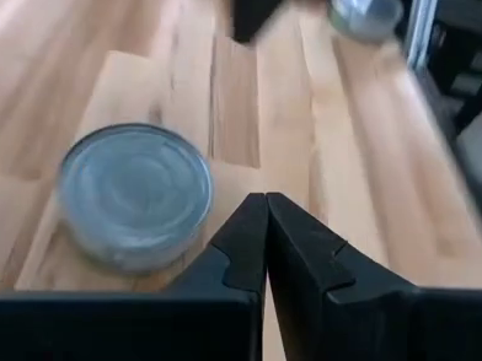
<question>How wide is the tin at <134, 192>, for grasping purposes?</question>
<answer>8.3 centimeters</answer>
